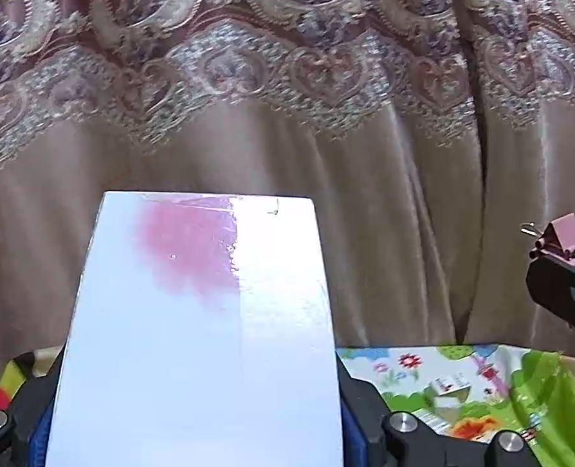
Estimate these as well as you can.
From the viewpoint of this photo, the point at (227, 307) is 10.0 cm away.
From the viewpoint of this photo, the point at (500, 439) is 7.6 cm away.
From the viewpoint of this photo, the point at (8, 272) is 56.8 cm away.
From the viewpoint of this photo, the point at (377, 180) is 64.5 cm away.
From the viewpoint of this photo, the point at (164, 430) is 7.7 cm away.
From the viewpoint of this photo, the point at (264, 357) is 9.3 cm away.
